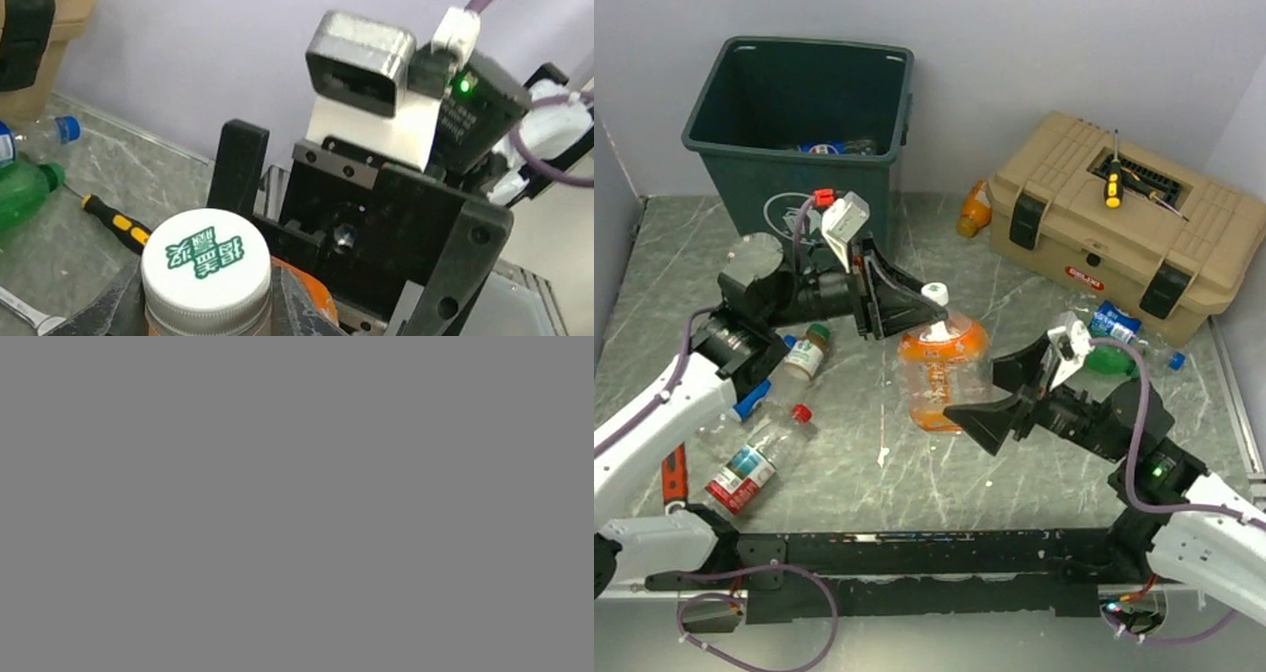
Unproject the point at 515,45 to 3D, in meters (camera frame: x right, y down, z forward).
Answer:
(0.277, -0.154, 0.744)

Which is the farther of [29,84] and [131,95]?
[131,95]

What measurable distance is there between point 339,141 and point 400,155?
0.095 ft

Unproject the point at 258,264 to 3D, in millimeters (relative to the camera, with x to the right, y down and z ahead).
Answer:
(-9, 22, 123)

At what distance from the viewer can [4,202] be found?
1.602ft

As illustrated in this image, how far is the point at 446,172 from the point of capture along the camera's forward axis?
1.031ft

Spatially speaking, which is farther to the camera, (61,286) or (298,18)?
(298,18)

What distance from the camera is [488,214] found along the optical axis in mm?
233

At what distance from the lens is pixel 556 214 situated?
1.08 meters

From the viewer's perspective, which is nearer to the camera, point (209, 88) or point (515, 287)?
point (209, 88)

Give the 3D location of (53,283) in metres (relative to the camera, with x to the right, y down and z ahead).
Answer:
(-0.241, 0.114, 0.510)

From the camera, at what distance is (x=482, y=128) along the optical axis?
30.1 cm

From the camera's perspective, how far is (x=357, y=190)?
0.884 ft

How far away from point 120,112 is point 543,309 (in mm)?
779

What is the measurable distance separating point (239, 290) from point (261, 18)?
2.027 ft

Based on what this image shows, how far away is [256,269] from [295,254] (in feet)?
0.52

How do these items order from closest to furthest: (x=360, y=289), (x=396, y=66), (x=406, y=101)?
(x=396, y=66) < (x=406, y=101) < (x=360, y=289)

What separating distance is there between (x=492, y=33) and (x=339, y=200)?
0.54 meters

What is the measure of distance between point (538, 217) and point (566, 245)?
0.354ft

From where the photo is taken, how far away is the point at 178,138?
81.0 centimetres

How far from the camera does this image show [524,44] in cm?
74.3

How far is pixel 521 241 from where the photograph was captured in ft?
3.68

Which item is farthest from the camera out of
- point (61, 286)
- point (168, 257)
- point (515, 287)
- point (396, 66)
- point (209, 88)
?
point (515, 287)
